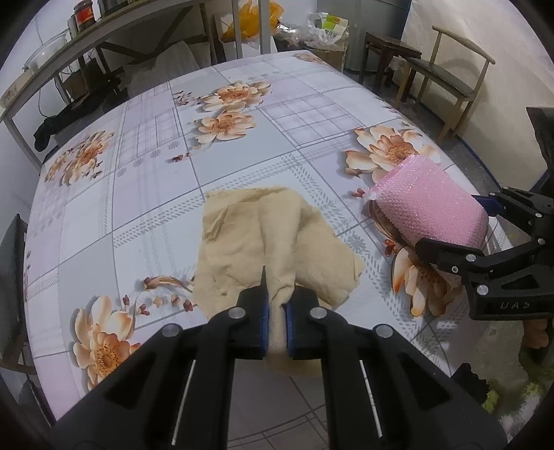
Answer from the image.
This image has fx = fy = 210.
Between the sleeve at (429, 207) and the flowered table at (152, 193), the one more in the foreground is the sleeve.
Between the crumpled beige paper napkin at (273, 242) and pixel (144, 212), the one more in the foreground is the crumpled beige paper napkin at (273, 242).
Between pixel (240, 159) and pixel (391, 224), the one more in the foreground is pixel (391, 224).
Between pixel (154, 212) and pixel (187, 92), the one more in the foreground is pixel (154, 212).
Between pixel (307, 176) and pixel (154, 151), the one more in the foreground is pixel (307, 176).
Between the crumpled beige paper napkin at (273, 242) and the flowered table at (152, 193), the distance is 0.14 m.
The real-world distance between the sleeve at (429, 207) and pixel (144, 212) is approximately 0.24 m.
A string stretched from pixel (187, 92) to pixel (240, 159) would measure 0.22 m.
